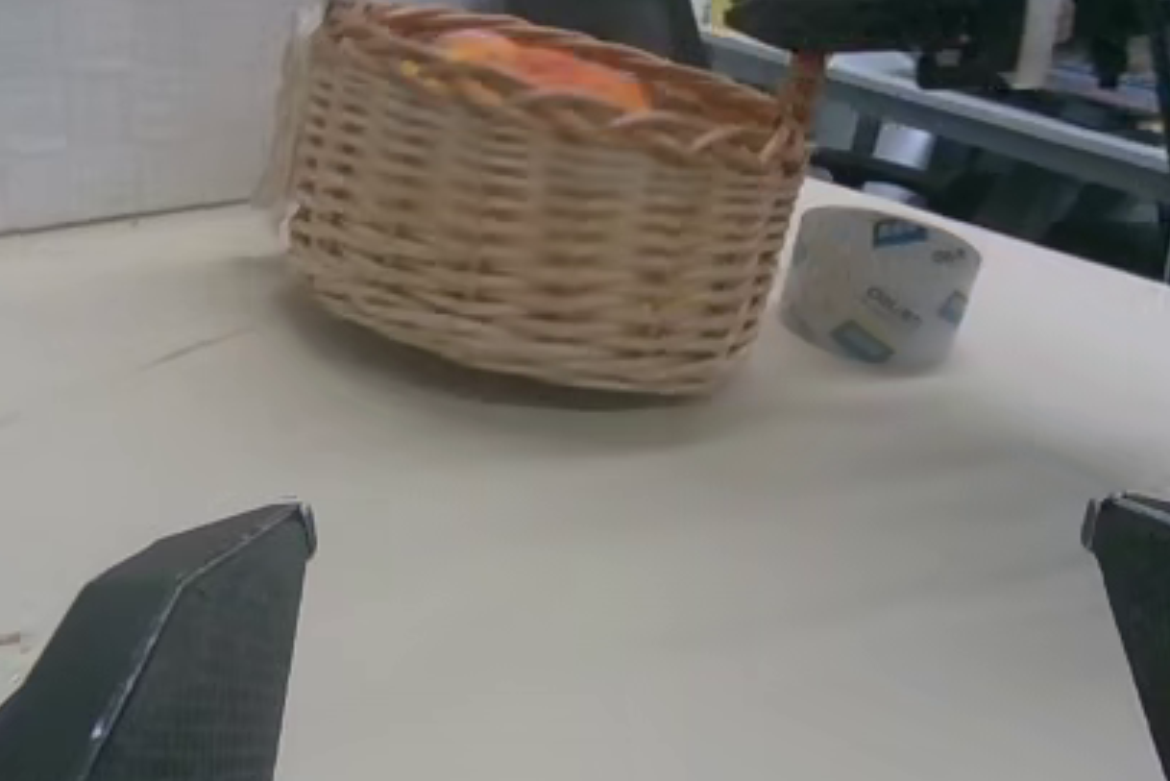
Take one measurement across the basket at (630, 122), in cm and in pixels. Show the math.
Physical size ≈ 18.1 cm
Endpoints: (320, 22), (800, 178)
Apparent size = √((800 - 320)² + (178 - 22)²) = 505 px
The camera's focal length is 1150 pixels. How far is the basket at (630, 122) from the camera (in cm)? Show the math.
Distance = focal length · physical size / apparent size = 1150 · 18.1 / 505 = 41.2 cm
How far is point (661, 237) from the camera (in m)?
0.39
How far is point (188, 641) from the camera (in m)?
0.07
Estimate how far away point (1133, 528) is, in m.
0.10
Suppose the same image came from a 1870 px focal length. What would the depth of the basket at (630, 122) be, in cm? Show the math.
Distance = focal length · physical size / apparent size = 1870 · 18.1 / 505 = 67.0 cm
